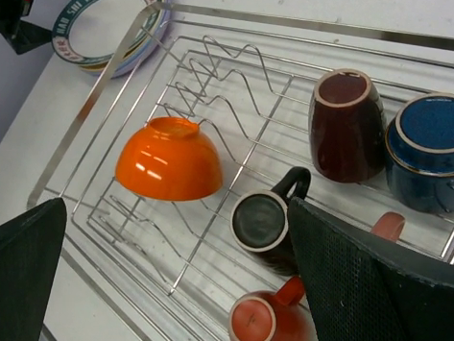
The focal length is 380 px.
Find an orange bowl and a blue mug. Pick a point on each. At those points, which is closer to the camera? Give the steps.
Orange bowl: at (168, 161), depth ≈ 36.0 cm
Blue mug: at (431, 137), depth ≈ 24.4 cm
Depths: 24.4 < 36.0
Closer: blue mug
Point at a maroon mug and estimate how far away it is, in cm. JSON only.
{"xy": [346, 113], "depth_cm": 28.0}
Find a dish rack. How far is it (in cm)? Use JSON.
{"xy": [168, 287], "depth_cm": 43.1}
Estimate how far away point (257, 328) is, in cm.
28.3
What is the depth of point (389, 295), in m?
0.075
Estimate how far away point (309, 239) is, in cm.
12.2
